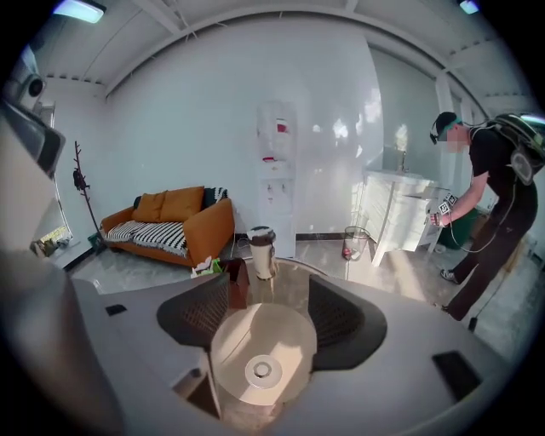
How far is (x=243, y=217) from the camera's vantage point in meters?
1.383

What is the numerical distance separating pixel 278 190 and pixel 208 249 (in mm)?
707

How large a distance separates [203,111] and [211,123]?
176mm

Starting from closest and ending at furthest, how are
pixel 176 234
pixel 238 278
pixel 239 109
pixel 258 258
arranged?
pixel 238 278
pixel 258 258
pixel 176 234
pixel 239 109

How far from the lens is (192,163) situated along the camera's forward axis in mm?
1199

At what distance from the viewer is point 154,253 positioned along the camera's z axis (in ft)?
2.752

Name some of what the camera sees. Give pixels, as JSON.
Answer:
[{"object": "water dispenser", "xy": [278, 170]}, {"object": "container", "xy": [263, 352]}]

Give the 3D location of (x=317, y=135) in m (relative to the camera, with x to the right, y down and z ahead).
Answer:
(0.420, -0.705, 1.034)

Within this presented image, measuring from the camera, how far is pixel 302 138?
105.5 centimetres

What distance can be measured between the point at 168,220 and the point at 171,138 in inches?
35.98

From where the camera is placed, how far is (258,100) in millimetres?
948

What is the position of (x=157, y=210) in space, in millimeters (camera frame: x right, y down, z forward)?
(-1224, -22, 1122)

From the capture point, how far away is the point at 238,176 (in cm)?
122.5

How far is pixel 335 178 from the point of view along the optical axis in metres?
1.157

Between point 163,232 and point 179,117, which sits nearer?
point 163,232

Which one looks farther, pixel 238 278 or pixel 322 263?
pixel 322 263

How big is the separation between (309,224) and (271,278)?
1024mm

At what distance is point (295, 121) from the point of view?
39.06 inches
